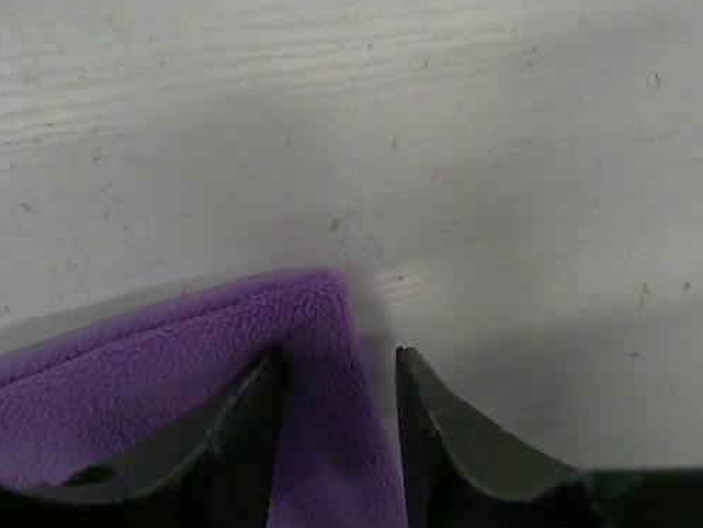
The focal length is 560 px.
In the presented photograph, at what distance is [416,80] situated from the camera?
0.146 meters

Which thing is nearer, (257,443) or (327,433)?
(257,443)

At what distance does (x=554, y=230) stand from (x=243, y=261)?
0.090 m

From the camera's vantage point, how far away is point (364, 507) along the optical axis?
167mm

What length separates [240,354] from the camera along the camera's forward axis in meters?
0.151

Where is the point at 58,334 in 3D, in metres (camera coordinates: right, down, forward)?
(-0.077, 0.019, 0.148)

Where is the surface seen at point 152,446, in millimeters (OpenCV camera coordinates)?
(-30, 28, 84)

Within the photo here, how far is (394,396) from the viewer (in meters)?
0.167

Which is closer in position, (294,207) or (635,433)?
(294,207)

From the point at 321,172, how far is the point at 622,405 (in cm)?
12.6

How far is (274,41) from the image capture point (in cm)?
13.8

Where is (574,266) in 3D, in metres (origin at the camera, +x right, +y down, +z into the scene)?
(0.068, 0.001, 0.165)

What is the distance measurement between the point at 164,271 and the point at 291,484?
0.235 ft

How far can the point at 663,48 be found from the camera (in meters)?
0.153

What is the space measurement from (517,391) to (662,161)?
0.271ft

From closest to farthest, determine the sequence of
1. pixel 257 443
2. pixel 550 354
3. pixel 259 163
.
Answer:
pixel 257 443 → pixel 259 163 → pixel 550 354

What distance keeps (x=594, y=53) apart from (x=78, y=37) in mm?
133

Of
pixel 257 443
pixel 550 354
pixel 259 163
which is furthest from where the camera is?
pixel 550 354

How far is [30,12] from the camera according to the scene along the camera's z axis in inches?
5.08

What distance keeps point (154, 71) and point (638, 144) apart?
5.32 inches

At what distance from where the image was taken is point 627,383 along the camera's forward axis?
179 millimetres

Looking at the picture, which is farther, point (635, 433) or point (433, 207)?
point (635, 433)

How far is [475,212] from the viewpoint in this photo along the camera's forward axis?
6.17 inches
